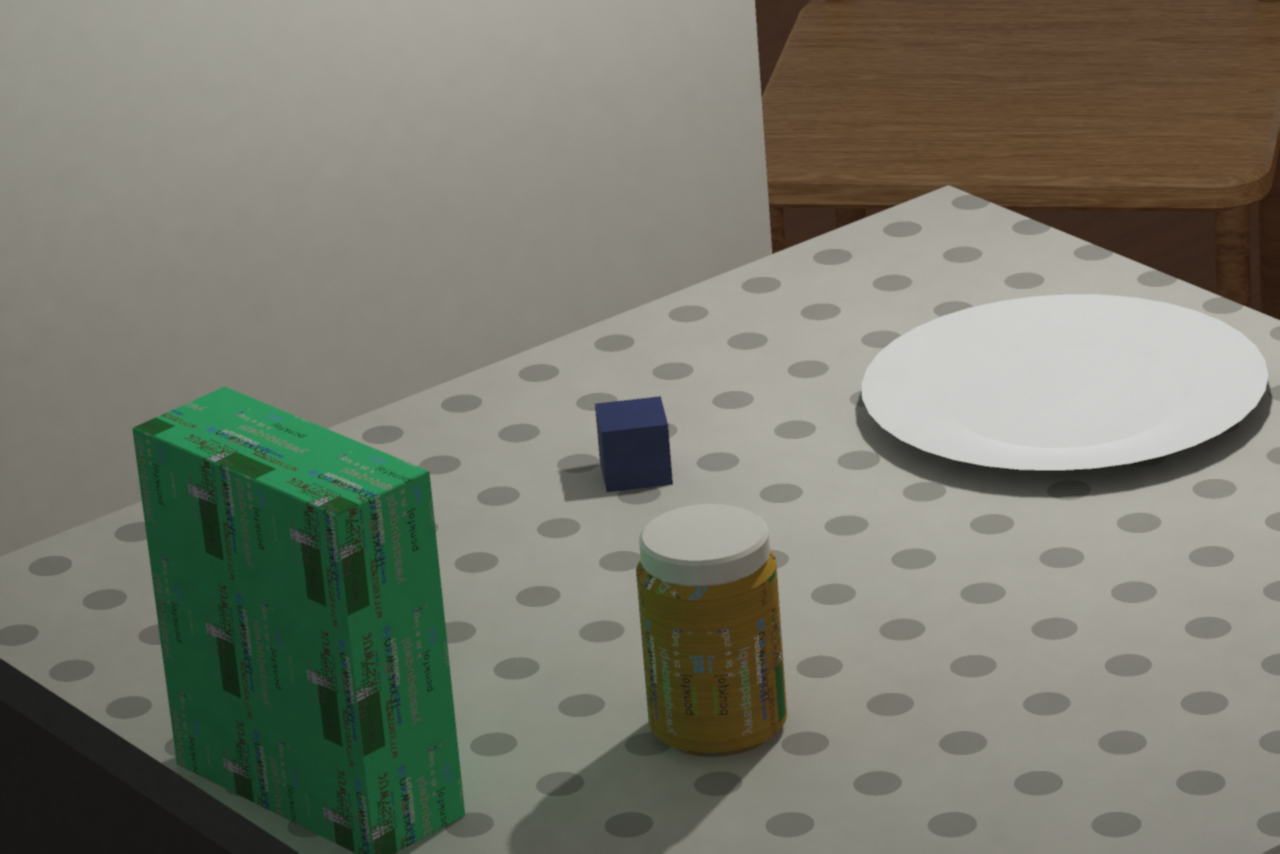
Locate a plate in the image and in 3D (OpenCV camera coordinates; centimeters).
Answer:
(1064,382), at (24.9, -2.6, 290.8)

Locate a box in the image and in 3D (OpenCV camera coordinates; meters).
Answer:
(301, 620), at (-0.167, 0.095, 2.448)

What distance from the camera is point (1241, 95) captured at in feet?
13.47

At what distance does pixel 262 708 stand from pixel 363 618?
0.352 ft

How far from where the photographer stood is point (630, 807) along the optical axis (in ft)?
8.24

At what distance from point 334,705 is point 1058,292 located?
740mm

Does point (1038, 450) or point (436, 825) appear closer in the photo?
point (436, 825)

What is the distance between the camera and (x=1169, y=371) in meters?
2.91

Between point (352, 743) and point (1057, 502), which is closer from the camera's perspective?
point (352, 743)

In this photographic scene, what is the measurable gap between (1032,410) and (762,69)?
2.62 m

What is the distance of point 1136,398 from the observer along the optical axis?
288.1 centimetres

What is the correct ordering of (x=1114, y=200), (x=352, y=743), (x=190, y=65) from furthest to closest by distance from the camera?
1. (x=1114, y=200)
2. (x=190, y=65)
3. (x=352, y=743)

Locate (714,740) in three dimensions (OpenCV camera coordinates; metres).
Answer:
(0.038, 0.160, 2.539)

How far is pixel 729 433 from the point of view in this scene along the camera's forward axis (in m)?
2.89

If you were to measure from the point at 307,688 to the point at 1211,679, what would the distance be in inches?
18.81

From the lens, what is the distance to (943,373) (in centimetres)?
292.3

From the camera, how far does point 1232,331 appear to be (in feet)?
9.60

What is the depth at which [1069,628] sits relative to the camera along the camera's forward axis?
264.5 cm

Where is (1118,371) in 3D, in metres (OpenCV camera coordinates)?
(0.281, -0.033, 2.915)
